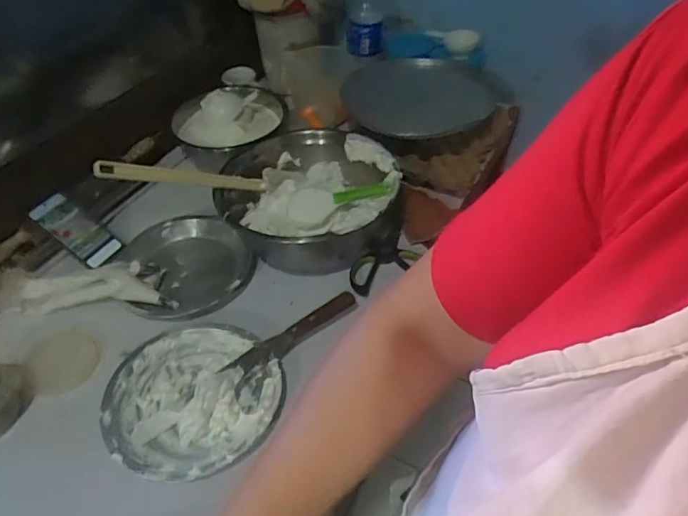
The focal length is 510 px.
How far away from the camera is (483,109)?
4.702ft

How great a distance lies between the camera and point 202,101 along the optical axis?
1105 mm

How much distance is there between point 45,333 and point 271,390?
415 mm

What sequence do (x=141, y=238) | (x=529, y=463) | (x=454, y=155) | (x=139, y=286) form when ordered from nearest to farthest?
(x=529, y=463)
(x=139, y=286)
(x=141, y=238)
(x=454, y=155)

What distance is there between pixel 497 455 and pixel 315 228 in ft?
2.04

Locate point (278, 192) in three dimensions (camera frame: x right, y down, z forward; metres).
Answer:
(-0.113, -0.112, 0.874)

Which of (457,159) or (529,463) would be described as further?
(457,159)

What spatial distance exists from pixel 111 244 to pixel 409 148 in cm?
59.9

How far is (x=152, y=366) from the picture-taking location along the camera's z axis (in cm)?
76.7

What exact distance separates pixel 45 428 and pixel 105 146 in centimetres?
72.2

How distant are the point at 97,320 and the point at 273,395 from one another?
0.34m

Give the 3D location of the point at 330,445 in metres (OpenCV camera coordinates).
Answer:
(-0.010, 0.138, 0.376)

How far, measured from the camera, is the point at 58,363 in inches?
31.17

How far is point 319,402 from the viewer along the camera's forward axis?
376 mm

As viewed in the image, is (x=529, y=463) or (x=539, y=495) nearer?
(x=539, y=495)

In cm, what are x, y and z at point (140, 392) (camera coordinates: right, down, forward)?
(-30.5, 20.1, 75.4)

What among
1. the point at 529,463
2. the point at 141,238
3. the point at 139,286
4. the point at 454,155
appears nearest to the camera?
the point at 529,463

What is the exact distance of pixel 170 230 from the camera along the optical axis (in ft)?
3.12

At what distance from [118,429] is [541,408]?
608 mm

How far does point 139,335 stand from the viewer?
2.657 ft

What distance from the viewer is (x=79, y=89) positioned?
1.09 metres

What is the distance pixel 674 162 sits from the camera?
19.4cm

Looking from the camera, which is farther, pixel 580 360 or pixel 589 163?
pixel 589 163
